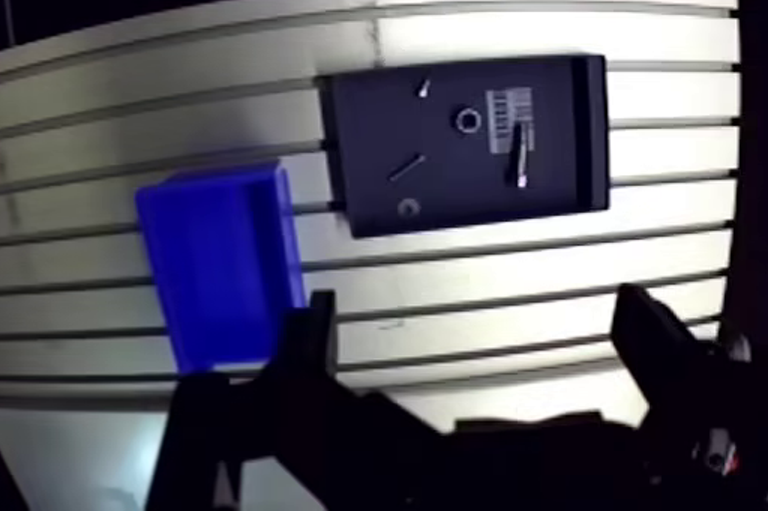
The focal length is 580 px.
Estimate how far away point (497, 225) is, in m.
0.474
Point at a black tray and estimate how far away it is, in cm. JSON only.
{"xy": [371, 128], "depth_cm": 43.6}
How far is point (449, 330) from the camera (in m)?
0.501
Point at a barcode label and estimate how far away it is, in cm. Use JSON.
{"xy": [501, 102], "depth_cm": 43.3}
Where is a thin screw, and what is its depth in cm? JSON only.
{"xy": [407, 167], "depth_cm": 44.3}
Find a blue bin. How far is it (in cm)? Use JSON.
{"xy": [216, 262], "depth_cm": 47.1}
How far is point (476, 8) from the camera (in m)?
0.422
